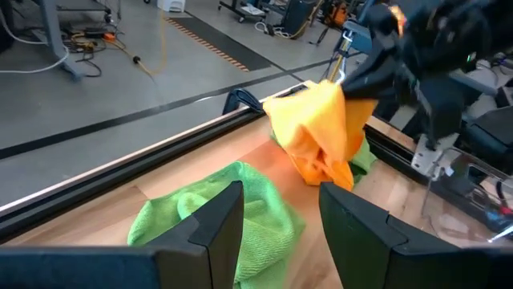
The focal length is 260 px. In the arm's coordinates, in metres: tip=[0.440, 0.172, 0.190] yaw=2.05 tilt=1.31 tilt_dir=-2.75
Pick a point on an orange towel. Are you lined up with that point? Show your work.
Orange towel: at (321, 136)
Where the gripper would land, going straight down: below the image
Error right in the image ≈ 0.090 m
Error up in the image ≈ 0.183 m
Image right, in the arm's axes = (cos(yaw), sin(yaw)) = (cos(2.05), sin(2.05)) = (-0.461, 0.887)
Image up, in the arm's axes = (-sin(yaw), cos(yaw)) = (-0.887, -0.461)
Move = error right * image right + error up * image up = 0.090 * (-0.461, 0.887) + 0.183 * (-0.887, -0.461) = (-0.204, -0.005) m
New position = tip + move = (0.440, 0.172) + (-0.204, -0.005) = (0.236, 0.167) m
Length of the move = sqrt((-0.204)^2 + (-0.005)^2) = 0.204 m
Lined up (within 0.02 m)? 0.204 >= 0.02, so no
